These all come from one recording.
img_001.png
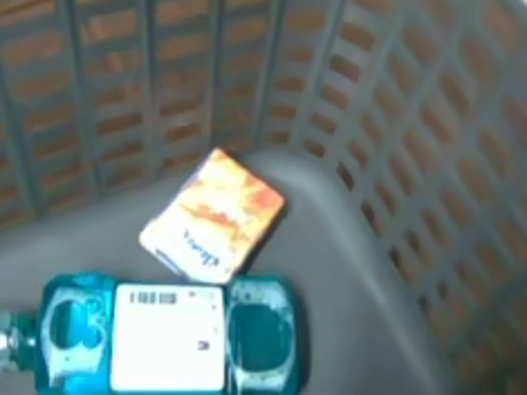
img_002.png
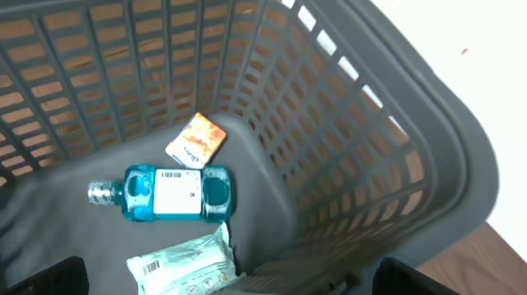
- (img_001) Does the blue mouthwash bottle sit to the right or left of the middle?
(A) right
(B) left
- (B) left
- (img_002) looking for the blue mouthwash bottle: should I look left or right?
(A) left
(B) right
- (A) left
